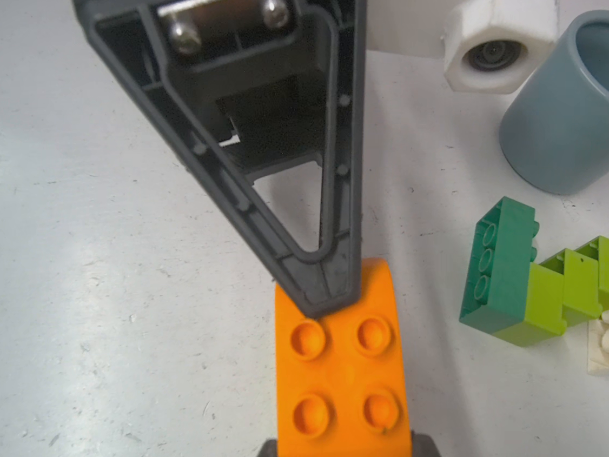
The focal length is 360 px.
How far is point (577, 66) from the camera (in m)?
0.186
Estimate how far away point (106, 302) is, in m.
0.177
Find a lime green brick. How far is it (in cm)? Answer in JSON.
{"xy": [543, 323], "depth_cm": 17.8}
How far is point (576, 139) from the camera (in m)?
0.201
